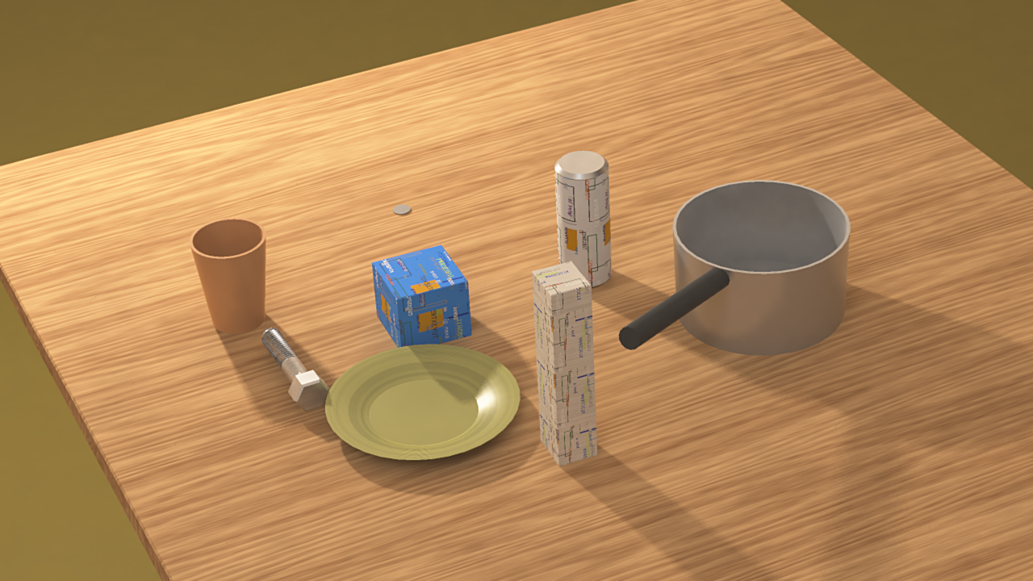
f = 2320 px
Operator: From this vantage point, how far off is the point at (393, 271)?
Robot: 2.25 meters
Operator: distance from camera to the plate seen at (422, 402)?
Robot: 2.17 meters
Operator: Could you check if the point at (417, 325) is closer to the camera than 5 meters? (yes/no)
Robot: yes
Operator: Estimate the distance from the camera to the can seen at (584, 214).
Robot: 2.27 meters
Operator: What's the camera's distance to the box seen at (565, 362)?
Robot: 2.03 meters
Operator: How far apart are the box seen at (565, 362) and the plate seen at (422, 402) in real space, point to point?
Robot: 0.20 meters
